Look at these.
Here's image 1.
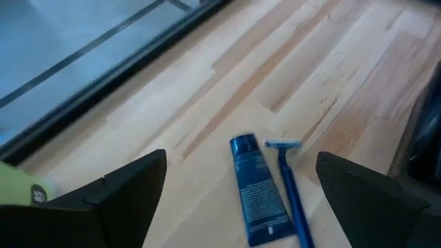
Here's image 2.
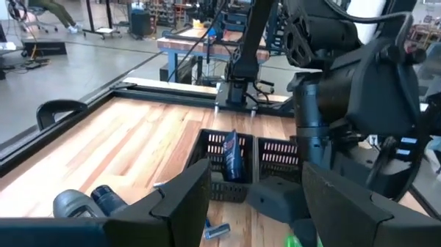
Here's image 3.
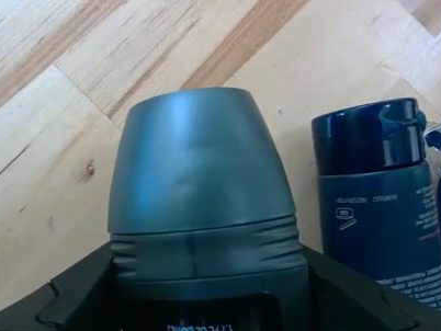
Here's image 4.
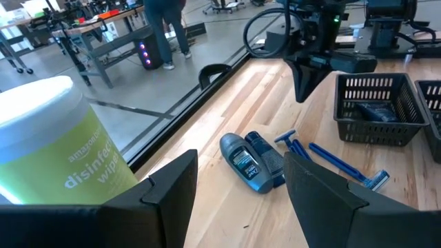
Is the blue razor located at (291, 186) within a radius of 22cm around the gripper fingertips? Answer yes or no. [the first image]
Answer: yes
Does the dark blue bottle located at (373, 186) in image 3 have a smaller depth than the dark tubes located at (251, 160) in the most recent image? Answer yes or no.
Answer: yes
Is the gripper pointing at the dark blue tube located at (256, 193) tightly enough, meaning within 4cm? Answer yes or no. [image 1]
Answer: no
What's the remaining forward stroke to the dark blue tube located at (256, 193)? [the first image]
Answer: 7.9cm
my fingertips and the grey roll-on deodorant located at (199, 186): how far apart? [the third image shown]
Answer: 4.0cm
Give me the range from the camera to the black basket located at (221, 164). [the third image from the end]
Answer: 46.9cm
